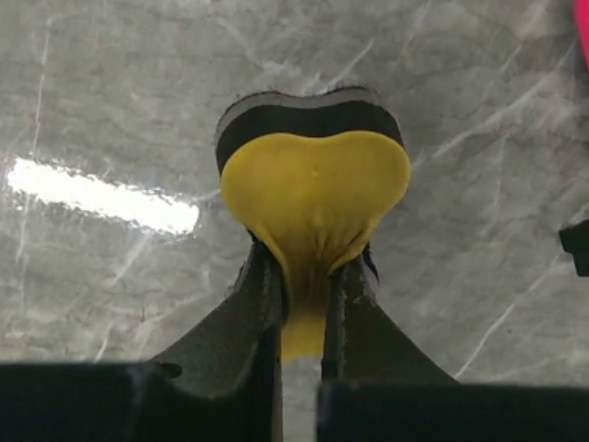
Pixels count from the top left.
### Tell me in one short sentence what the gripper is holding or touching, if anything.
The gripper is pinching a yellow object with a rounded, two-lobed end and a dark and grey layer behind it.

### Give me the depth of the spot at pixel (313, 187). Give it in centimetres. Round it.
Approx. 12 cm.

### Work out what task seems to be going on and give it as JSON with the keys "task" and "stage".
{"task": "picking up or moving an object", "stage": "object gripped between the fingers"}

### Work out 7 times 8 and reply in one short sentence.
Seven times eight is 56.

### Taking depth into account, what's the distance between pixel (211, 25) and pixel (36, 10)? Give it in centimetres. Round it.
Approx. 6 cm.

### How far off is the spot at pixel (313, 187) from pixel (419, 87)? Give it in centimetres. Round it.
Approx. 11 cm.

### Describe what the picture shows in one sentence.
Seen from above, two dark gripper fingers squeeze a yellow object with a dark and grey backing over a shiny grey marble-patterned surface, with parts of a pink item and a black item at the right edge.

